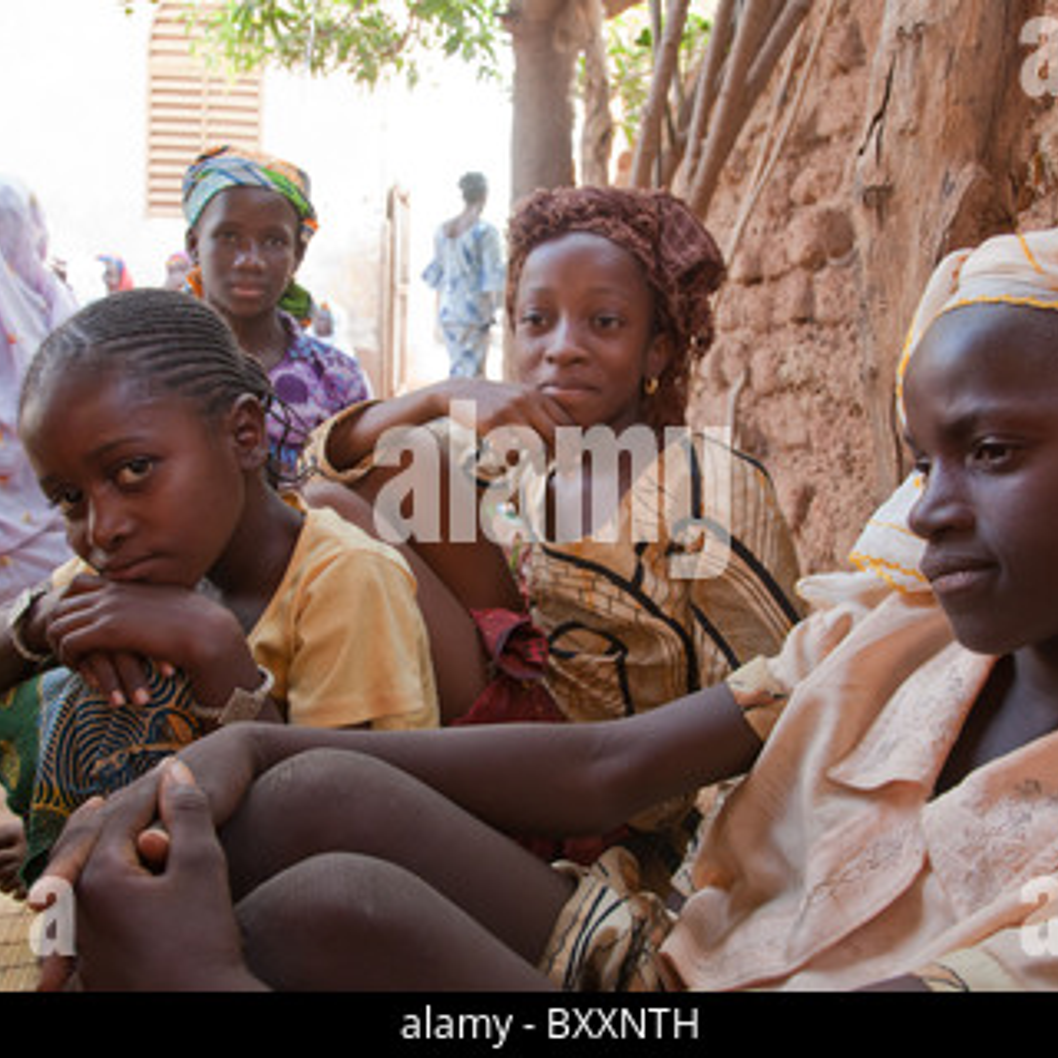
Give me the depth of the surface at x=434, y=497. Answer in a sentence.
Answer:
The surface at x=434, y=497 appears at a camera distance of 1.79 m.
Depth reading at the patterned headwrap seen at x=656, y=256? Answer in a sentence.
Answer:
The camera depth at the patterned headwrap seen at x=656, y=256 is 1.81 m.
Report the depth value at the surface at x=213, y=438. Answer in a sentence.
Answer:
The distance from the camera to the surface at x=213, y=438 is 1.48 m.
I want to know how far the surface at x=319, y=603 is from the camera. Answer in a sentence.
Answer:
The distance between the lens and the surface at x=319, y=603 is 1.50 m.
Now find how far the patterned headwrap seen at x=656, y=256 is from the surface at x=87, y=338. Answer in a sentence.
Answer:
The actual distance between the surface at x=87, y=338 and the patterned headwrap seen at x=656, y=256 is close to 0.61 m.
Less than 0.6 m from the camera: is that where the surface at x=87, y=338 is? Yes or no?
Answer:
No
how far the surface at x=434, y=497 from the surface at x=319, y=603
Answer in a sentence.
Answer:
Between the surface at x=434, y=497 and the surface at x=319, y=603, the distance is 0.31 m.
